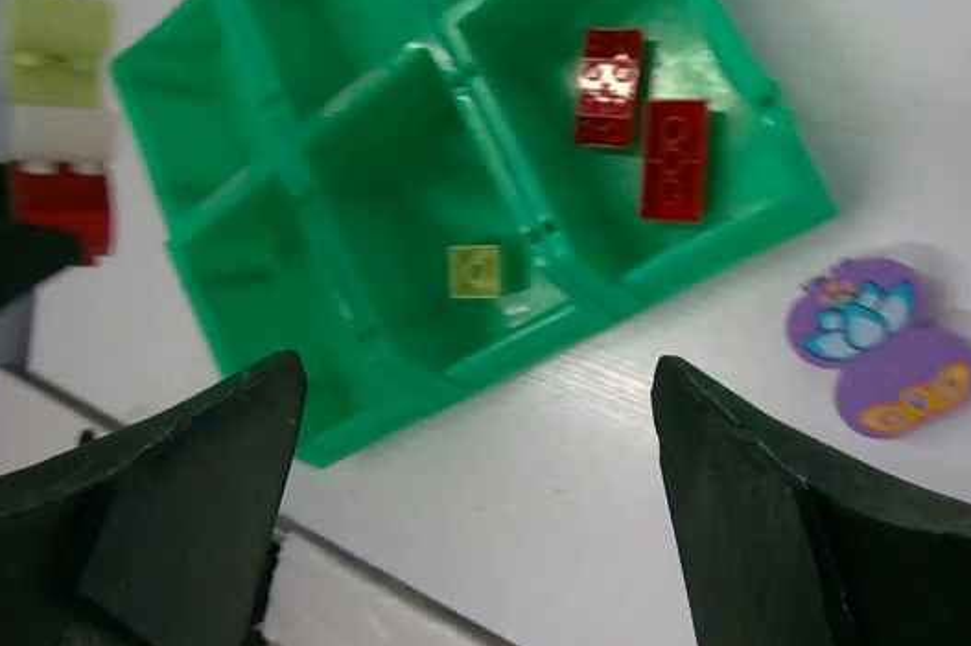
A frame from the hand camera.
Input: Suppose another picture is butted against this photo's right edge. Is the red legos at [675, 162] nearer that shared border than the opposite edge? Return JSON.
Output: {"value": "yes"}
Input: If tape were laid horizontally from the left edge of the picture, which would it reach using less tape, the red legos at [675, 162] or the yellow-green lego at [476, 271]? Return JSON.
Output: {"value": "the yellow-green lego"}
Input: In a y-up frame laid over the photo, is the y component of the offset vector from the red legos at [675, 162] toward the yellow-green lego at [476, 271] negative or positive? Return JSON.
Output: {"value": "negative"}
